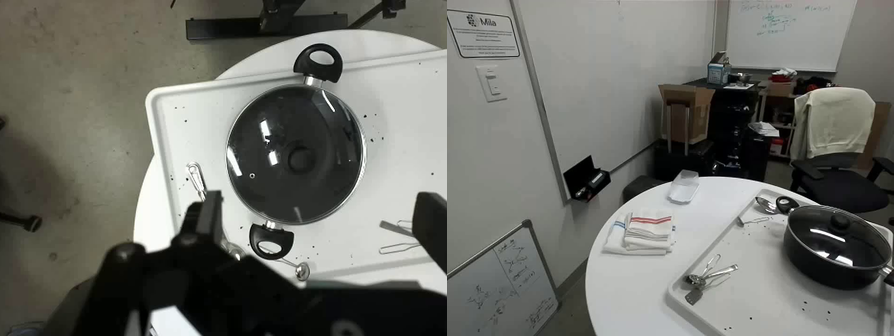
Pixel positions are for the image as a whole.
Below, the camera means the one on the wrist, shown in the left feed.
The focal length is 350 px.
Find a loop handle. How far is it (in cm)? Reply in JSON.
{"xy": [273, 235], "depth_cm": 65.9}
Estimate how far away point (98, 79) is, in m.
1.47
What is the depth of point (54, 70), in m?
1.46
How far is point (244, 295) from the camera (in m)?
0.09
